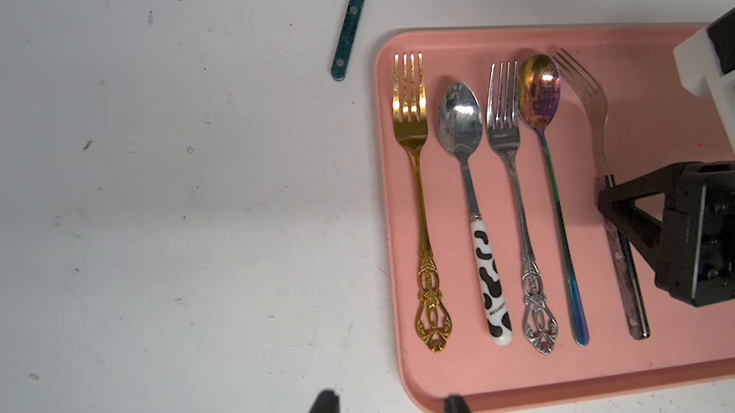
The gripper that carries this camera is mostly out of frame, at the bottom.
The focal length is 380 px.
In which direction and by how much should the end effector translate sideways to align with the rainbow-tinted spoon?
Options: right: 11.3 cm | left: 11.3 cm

right: 11.3 cm

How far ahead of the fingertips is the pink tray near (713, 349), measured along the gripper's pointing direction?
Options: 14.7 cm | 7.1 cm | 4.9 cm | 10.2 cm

14.7 cm

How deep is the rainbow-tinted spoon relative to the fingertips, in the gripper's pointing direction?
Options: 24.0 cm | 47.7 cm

24.0 cm

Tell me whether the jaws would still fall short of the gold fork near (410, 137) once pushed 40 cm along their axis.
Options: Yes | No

No

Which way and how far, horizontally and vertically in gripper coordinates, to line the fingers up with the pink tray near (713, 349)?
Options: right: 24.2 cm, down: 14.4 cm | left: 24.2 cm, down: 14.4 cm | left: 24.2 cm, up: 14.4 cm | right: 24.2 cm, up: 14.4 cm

right: 24.2 cm, down: 14.4 cm

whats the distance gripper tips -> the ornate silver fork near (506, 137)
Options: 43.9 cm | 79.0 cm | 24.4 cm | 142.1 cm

24.4 cm

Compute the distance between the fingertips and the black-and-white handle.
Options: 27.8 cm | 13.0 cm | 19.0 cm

19.0 cm

